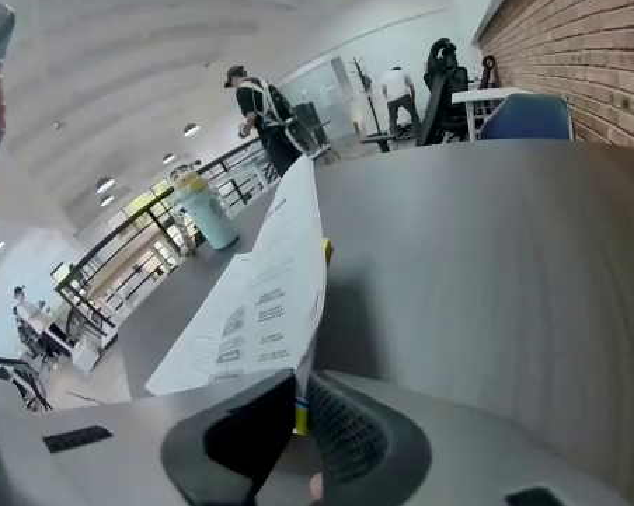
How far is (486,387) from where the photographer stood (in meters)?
0.115

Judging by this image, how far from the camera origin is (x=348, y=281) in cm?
25.5

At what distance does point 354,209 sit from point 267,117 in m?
2.169

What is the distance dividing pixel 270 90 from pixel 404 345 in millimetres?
2564

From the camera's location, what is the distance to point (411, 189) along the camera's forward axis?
1.227ft

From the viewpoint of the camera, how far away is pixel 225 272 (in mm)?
371

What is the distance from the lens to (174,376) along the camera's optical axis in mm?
206

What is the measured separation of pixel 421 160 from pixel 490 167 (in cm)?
16.3

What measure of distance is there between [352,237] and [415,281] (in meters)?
0.129

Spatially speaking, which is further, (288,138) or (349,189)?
(288,138)

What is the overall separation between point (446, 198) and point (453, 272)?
164 millimetres

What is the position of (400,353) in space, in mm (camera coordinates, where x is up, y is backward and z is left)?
(-84, -164, -72)

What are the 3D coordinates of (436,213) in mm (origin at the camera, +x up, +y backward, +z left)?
(59, -293, -176)

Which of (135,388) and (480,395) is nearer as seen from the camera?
(480,395)

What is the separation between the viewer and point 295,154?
7.621ft

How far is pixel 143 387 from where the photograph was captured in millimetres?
219

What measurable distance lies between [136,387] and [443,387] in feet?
1.286

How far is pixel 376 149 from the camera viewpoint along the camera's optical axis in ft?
13.434

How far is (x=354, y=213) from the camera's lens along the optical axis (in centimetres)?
37.9

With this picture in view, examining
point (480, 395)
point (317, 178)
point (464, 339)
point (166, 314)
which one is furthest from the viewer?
point (317, 178)

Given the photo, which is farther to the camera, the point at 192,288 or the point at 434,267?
the point at 192,288

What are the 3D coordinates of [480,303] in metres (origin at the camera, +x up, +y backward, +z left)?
(-0.044, -0.168, -0.151)

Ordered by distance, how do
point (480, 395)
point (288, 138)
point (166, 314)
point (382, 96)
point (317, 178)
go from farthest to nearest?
point (382, 96)
point (288, 138)
point (317, 178)
point (166, 314)
point (480, 395)
